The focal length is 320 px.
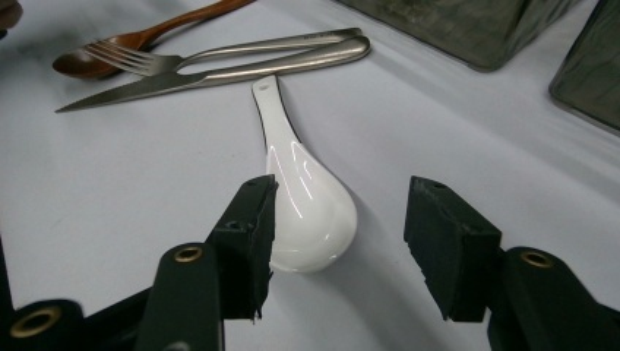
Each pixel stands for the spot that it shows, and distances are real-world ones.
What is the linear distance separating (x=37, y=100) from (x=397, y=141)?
10.99 inches

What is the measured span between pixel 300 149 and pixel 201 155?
0.213 ft

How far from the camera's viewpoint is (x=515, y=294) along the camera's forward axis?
0.06 m

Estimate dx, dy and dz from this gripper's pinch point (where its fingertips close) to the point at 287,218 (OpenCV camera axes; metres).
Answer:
(-0.018, 0.008, 0.014)

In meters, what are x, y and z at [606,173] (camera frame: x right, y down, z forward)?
(0.122, -0.001, 0.130)

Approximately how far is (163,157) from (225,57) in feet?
0.28

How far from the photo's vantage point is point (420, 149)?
0.506ft

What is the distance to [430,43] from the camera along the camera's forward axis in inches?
7.28

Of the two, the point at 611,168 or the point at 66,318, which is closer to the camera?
the point at 66,318

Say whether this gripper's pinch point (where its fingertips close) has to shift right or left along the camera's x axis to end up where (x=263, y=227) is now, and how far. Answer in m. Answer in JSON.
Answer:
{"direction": "left", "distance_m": 0.020}

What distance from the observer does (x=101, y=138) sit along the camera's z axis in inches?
8.28

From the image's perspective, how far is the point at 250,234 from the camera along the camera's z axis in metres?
0.07

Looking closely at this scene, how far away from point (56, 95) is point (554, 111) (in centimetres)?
33.2

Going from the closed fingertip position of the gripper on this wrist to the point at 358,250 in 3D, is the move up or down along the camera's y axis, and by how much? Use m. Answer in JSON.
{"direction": "down", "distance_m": 0.024}

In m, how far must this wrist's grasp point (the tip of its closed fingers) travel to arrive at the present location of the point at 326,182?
0.02

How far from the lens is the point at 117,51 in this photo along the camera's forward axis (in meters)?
0.23

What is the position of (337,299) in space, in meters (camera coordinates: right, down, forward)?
(0.011, 0.049, 0.128)

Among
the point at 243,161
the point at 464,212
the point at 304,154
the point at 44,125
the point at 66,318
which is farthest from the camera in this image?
the point at 44,125

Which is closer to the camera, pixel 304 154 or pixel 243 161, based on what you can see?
pixel 304 154

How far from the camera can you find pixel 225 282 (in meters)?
0.07

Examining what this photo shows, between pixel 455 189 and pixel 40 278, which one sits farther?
pixel 40 278

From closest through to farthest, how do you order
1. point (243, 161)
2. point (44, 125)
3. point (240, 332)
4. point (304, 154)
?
point (240, 332) → point (304, 154) → point (243, 161) → point (44, 125)

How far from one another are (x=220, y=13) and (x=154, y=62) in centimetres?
6.6

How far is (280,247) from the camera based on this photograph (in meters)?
0.12

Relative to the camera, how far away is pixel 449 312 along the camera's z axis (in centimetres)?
7.2

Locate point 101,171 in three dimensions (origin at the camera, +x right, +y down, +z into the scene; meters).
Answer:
(-0.128, -0.003, 0.194)
